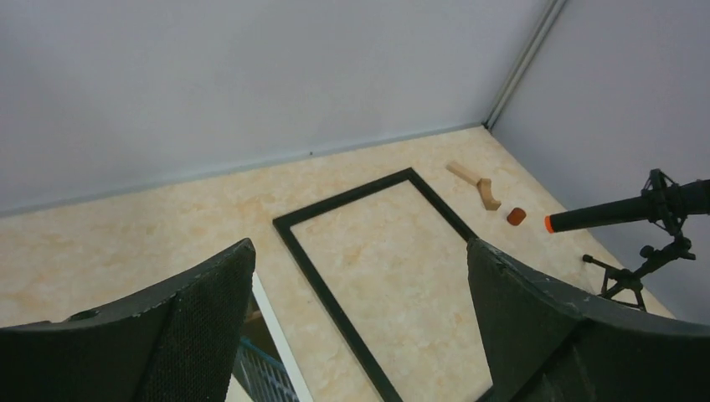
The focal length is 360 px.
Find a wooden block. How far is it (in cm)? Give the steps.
Location: (491, 204)
Endpoints: (481, 179), (495, 210)
Size in the image = √((495 - 481)² + (210 - 179)²) = 34 px
True size ≈ 8.0 cm
Distance from the camera = focal length × true size / size in the image = 360 × 8.0 / 34 = 84.7 cm
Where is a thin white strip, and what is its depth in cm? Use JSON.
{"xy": [259, 295], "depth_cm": 55.9}
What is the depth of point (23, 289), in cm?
49.7
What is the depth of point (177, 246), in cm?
58.6
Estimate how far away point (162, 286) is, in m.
0.096
